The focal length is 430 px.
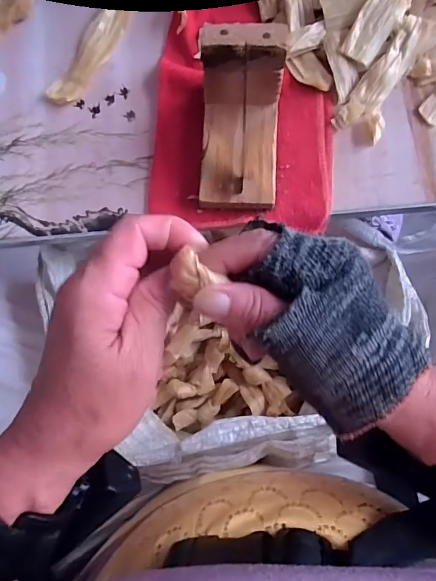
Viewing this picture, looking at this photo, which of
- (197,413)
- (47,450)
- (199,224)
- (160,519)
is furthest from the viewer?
(197,413)

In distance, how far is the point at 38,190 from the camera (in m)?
0.364

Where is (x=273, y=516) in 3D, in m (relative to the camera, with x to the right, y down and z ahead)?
(0.032, 0.131, 0.249)

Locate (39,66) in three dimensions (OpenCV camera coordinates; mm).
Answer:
(-161, -201, 387)

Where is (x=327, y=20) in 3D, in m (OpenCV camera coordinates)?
(0.094, -0.232, 0.369)

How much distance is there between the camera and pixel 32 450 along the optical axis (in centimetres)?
19.2

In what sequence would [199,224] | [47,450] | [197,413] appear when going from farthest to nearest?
[197,413] → [199,224] → [47,450]

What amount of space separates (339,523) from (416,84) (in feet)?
1.159

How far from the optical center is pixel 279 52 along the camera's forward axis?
0.299 metres

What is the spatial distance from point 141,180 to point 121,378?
0.733 ft

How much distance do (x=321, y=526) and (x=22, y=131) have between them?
0.379 m

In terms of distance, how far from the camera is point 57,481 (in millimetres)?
196

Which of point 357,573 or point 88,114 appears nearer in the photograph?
point 357,573

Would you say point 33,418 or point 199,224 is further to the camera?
point 199,224

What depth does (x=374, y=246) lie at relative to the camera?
39.2 cm

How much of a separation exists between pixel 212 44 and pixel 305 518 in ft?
1.011

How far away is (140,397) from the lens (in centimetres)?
20.0

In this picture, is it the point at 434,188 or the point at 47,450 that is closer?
the point at 47,450

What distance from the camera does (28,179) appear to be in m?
0.368

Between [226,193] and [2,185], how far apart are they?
0.632 ft

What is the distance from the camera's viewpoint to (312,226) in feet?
1.148

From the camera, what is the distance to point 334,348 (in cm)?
18.8

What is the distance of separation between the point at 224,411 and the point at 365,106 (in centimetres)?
32.7
